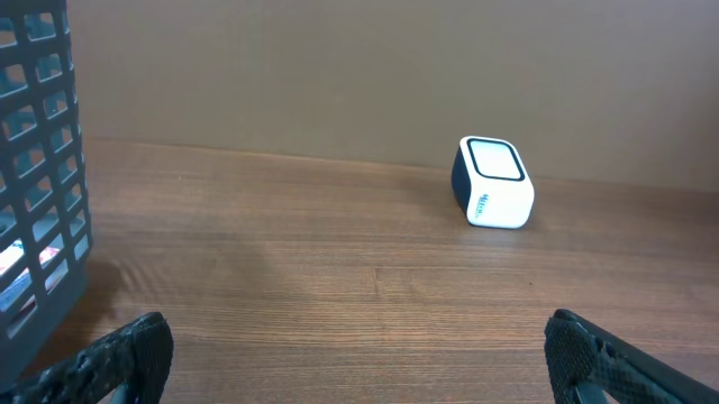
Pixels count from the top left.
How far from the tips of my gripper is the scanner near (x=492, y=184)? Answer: 42.7 cm.
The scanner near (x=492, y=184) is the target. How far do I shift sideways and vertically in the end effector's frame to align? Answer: Right 17.3 cm, then down 11.8 cm.
